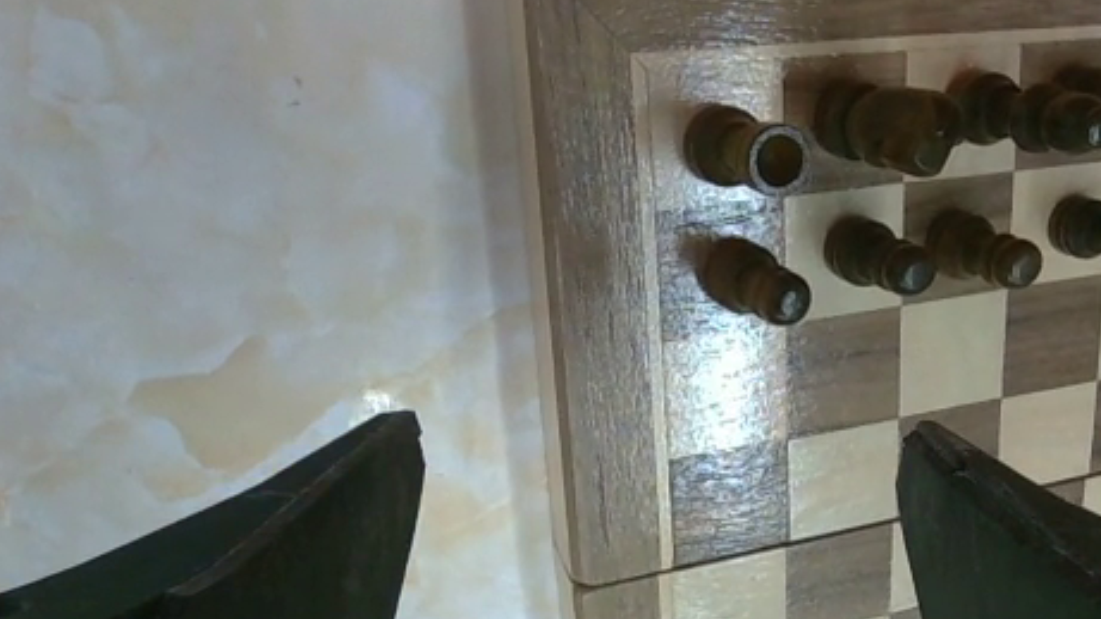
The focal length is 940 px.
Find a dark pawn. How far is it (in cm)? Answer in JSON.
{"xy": [865, 254], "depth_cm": 20.5}
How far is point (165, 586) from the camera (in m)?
0.08
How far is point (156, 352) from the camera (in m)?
0.20
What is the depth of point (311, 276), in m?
0.21
